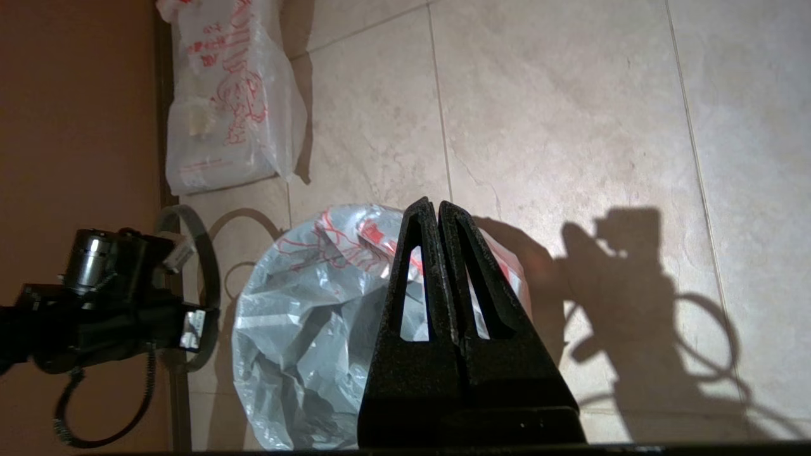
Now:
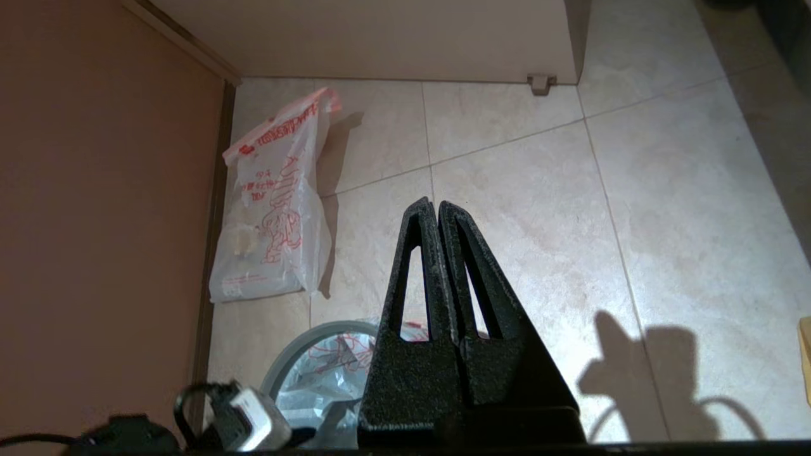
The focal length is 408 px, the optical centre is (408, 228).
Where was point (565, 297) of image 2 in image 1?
[606, 169]
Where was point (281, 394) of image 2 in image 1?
[244, 297]
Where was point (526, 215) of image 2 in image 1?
[558, 63]
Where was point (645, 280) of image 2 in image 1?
[716, 142]
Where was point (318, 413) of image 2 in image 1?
[294, 319]
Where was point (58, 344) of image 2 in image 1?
out of view
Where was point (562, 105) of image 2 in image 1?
out of view
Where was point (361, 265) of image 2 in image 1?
[345, 141]
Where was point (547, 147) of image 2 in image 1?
out of view
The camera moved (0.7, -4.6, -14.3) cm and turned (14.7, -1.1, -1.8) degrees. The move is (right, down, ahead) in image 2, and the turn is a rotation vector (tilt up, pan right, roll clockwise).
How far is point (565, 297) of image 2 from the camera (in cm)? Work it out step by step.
Same point in image 1: (606, 169)
Lens distortion: small
With the camera's turn undone = (606, 169) rotated by (-14.7, 1.1, 1.8) degrees = (615, 281)
Shift in x = 615 - 565 = 50 px
Pixels from centre = 615 - 408 = 207 px
Depth = (focal length * move right - pixels from centre * move ahead) / shift = (408 * 0.7 - 207 * (-14.3)) / 50 = (285.6 - (-2960.1)) / 50 = 3245.7 / 50 = 64.9 cm
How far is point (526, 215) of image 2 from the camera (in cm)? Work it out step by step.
Same point in image 1: (558, 63)
Lens distortion: small
With the camera's turn undone = (558, 63) rotated by (-14.7, 1.1, 1.8) degrees = (560, 179)
Shift in y = 179 - 215 = -36 px
Pixels from centre = 179 - 228 = -49 px
Depth = (focal length * move down - pixels from centre * move ahead) / shift = (408 * (-4.6) - (-49) * (-14.3)) / (-36) = (-1876.8 - 700.7) / (-36) = -2577.5 / (-36) = 71.6 cm
